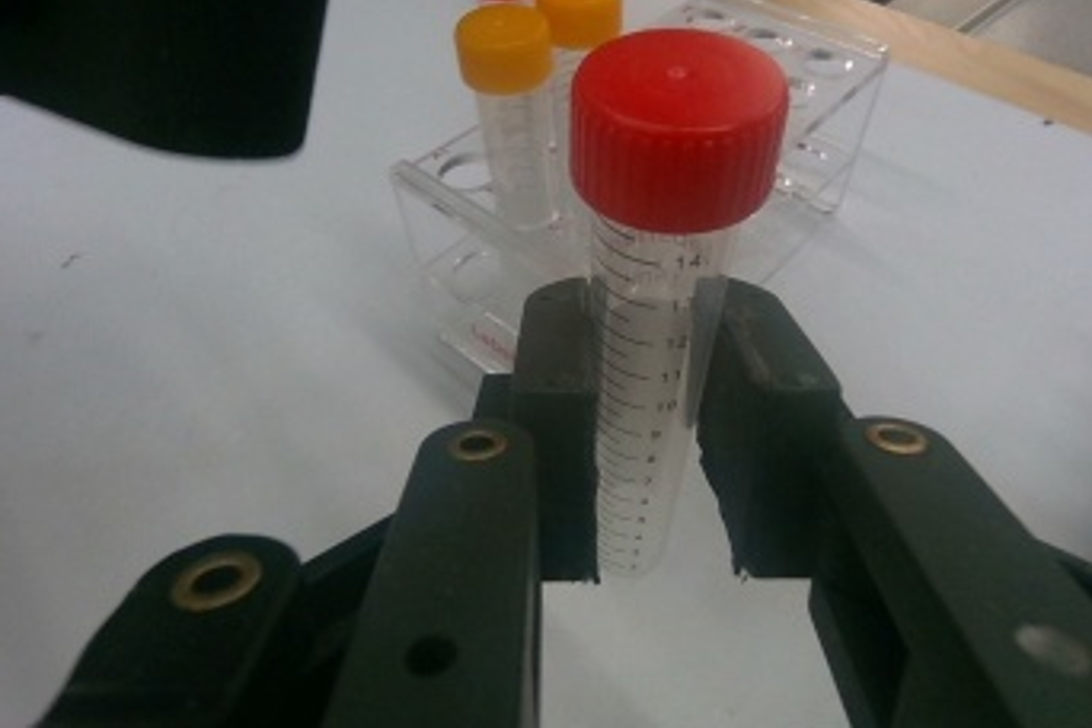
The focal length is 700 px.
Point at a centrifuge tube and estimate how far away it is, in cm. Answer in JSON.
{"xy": [506, 59], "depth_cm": 14.6}
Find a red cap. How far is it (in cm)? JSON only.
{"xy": [678, 91], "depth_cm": 5.8}
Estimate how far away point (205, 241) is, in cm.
28.6
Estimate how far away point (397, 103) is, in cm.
35.1
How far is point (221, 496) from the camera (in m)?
0.212
